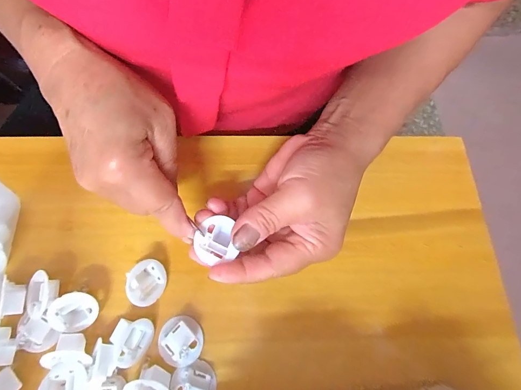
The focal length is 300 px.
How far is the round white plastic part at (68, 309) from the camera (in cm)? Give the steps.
Edge pixels: (45, 312), (98, 312)
Physical span ≈ 3.9 cm
Span in pixels = 98 - 45 = 53 px
Depth = focal length · physical span / span in pixels = 300 · 3.9 / 53 = 22.1 cm
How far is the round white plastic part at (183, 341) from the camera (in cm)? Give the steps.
Edge pixels: (180, 315), (180, 367)
Physical span ≈ 3.8 cm
Span in pixels = 367 - 315 = 52 px
Depth = focal length · physical span / span in pixels = 300 · 3.8 / 52 = 21.9 cm
